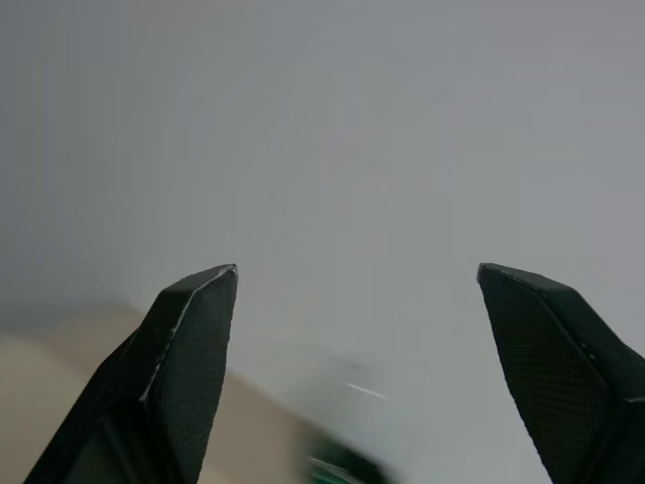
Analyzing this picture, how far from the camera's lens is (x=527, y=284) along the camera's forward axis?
0.261 ft

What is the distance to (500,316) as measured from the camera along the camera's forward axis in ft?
0.31

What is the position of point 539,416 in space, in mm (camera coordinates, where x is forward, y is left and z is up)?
(76, -42, -34)

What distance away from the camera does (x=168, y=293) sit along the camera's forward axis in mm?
75

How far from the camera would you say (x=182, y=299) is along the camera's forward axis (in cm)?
7.3

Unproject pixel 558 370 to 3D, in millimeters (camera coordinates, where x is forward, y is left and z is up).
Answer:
(69, -42, -22)

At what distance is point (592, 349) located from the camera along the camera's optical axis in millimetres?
63

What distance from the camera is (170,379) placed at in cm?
6.3

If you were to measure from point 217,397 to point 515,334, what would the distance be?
0.07 metres

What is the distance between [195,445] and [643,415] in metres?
0.07

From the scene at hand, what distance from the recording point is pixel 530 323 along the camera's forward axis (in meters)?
0.08

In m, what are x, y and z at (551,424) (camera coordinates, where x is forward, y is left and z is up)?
(0.072, -0.042, -0.033)

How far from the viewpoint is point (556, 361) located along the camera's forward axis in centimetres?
7.0

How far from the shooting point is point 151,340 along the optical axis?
6.4 centimetres
